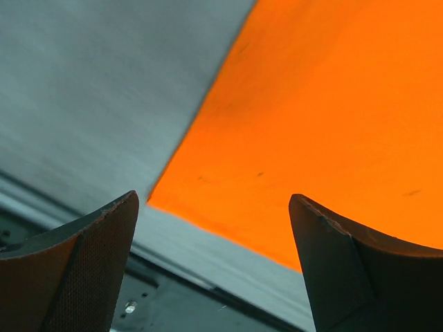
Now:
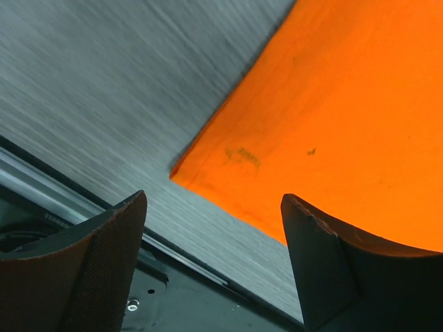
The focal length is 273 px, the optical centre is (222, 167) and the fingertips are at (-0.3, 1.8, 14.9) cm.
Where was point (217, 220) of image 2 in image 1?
[192, 233]
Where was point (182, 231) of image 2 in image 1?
[165, 244]
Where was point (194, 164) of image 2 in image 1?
[165, 190]
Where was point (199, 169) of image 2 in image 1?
[169, 193]
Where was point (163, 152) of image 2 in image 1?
[139, 183]
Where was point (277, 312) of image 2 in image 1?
[262, 311]
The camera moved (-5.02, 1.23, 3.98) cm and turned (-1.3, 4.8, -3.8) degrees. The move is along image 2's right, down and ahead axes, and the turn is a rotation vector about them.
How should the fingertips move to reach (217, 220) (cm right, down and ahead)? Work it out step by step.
Match in image 1: (192, 233)
Lens distortion: small
With the camera's turn undone = (192, 233) rotated by (1.3, -4.8, 3.8) degrees = (165, 224)
Parallax in x = 165 − 217 = -52 px
Pixels from centre = 165 − 222 = -57 px
Depth = (focal length × move right − pixels from centre × move ahead) / parallax = (273 × (-5.02) − (-57) × 3.98) / (-52) = (-1370.46 − (-226.86)) / (-52) = -1143.6 / (-52) = 22.0 cm
Right of the camera = (x − centre x) × depth / focal length = (217 − 222) × 22.0 / 273 = -0.4 cm
Down from the camera = (y − centre y) × depth / focal length = (220 − 167) × 22.0 / 273 = 4.3 cm
Offset = (right, down, depth) − fingertips = (-0.4, 4.3, 22.0) − (-0.3, 1.8, 14.9) = (-0.1, 2.5, 7.1) cm
If I closed now, would that point be between the fingertips? no
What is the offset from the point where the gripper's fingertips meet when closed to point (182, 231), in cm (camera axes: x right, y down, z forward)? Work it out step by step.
Match in image 1: (165, 244)
Lens distortion: small
With the camera's turn undone = (165, 244) rotated by (1.3, -4.8, 3.8) degrees = (136, 234)
Parallax in x = 136 − 182 = -46 px
Pixels from centre = 136 − 222 = -86 px
Depth = (focal length × move right − pixels from centre × move ahead) / parallax = (273 × (-5.02) − (-86) × 3.98) / (-46) = (-1370.46 − (-342.28)) / (-46) = -1028.18 / (-46) = 22.4 cm
Right of the camera = (x − centre x) × depth / focal length = (182 − 222) × 22.4 / 273 = -3.3 cm
Down from the camera = (y − centre y) × depth / focal length = (231 − 167) × 22.4 / 273 = 5.3 cm
Offset = (right, down, depth) − fingertips = (-3.3, 5.3, 22.4) − (-0.3, 1.8, 14.9) = (-3.0, 3.5, 7.5) cm
If I closed now, would that point be between the fingertips? no
